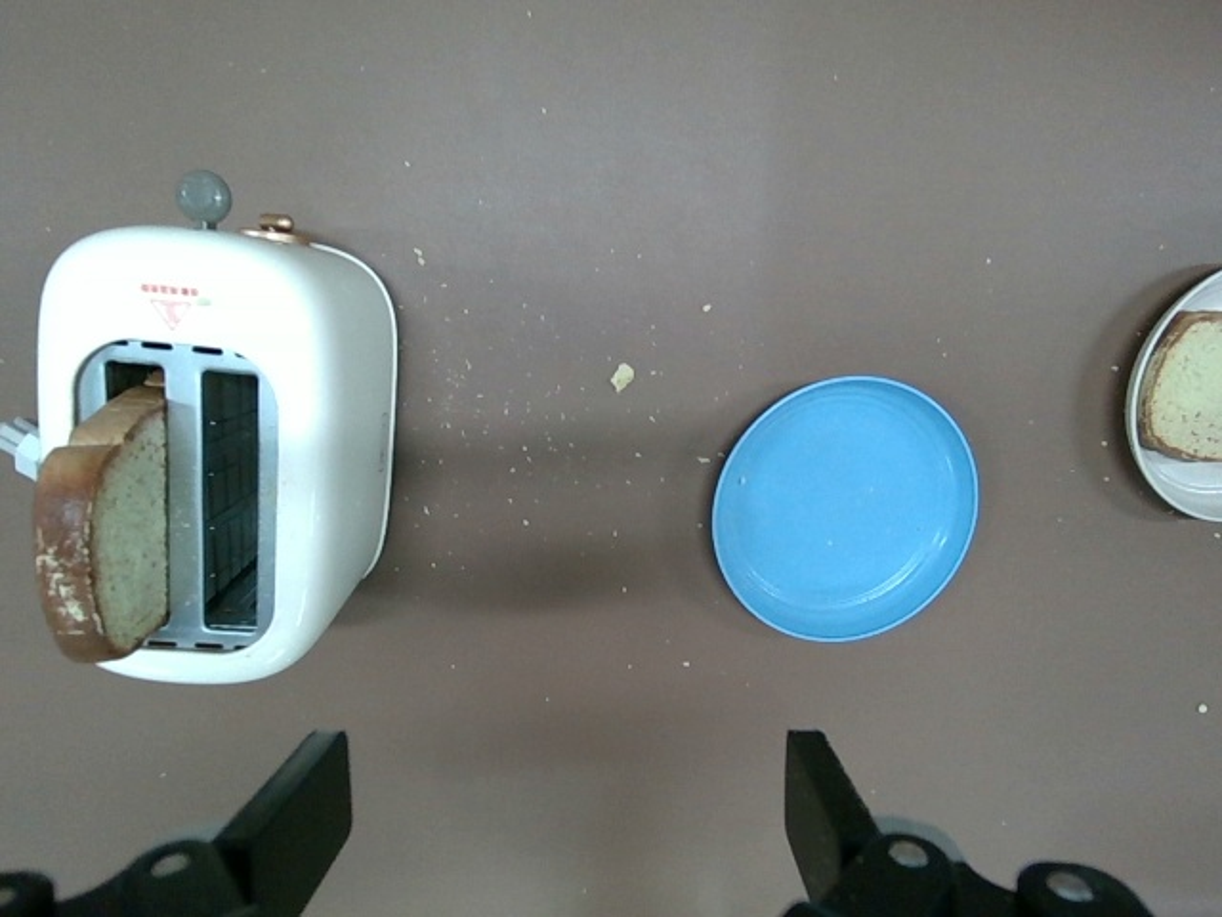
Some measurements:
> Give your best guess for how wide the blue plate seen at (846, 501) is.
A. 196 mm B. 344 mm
A. 196 mm
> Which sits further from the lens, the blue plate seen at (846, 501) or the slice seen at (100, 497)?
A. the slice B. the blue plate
B. the blue plate
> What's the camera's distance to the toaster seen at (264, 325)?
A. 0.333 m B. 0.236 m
A. 0.333 m
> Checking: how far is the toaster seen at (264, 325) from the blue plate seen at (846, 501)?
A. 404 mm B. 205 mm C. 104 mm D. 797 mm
A. 404 mm
